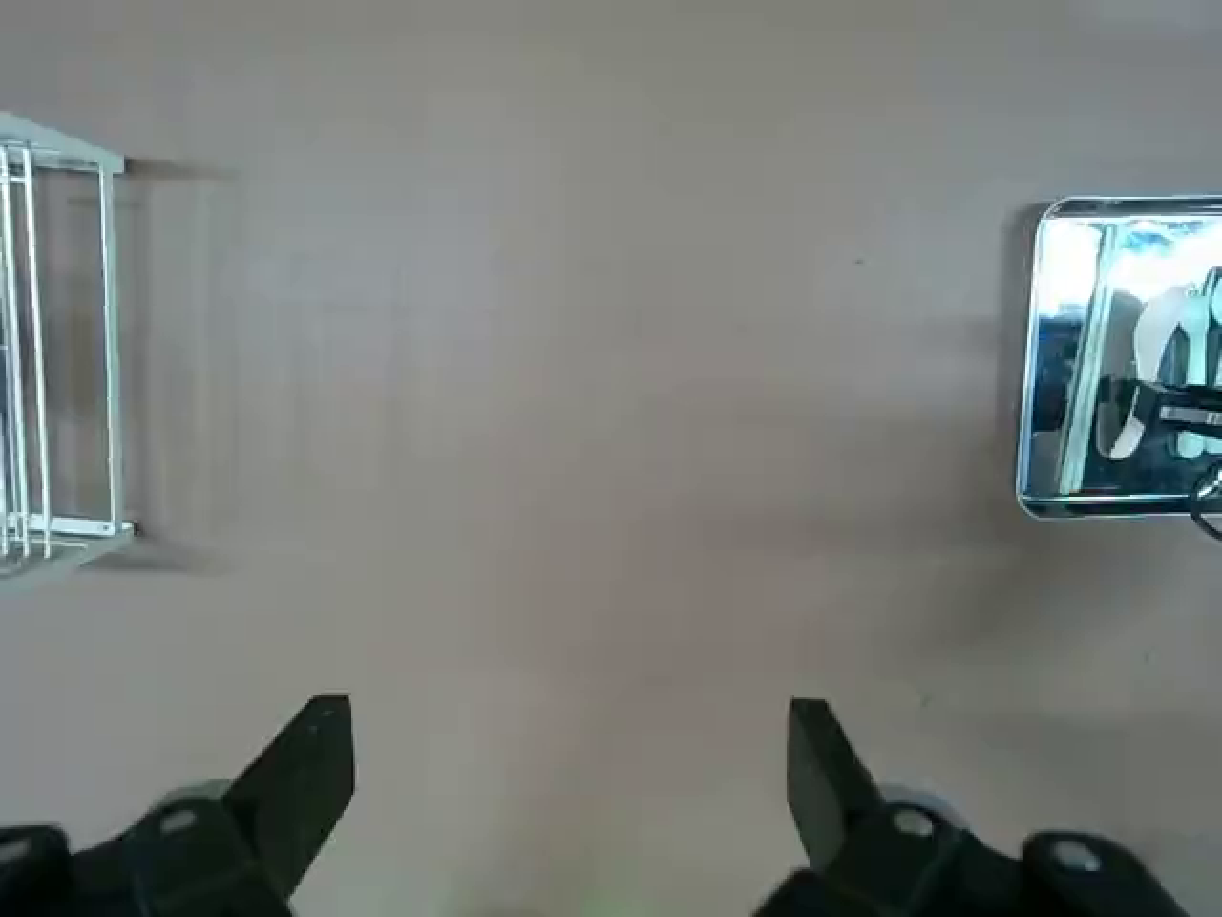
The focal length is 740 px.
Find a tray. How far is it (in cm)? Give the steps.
Position in the image: (1064, 449)
Endpoints: (1117, 197), (1117, 518)
Apparent size = 518 − 197 = 321 px
Real size ≈ 26.7 cm
Distance from the camera = focal length × real size ÷ apparent size = 740 × 26.7 ÷ 321 = 61.6 cm
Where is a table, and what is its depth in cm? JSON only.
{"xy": [575, 480], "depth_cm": 63.6}
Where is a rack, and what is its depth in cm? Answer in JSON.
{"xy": [58, 365], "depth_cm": 60.9}
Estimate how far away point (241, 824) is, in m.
0.10
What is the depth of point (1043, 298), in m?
0.61
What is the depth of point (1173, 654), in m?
0.67
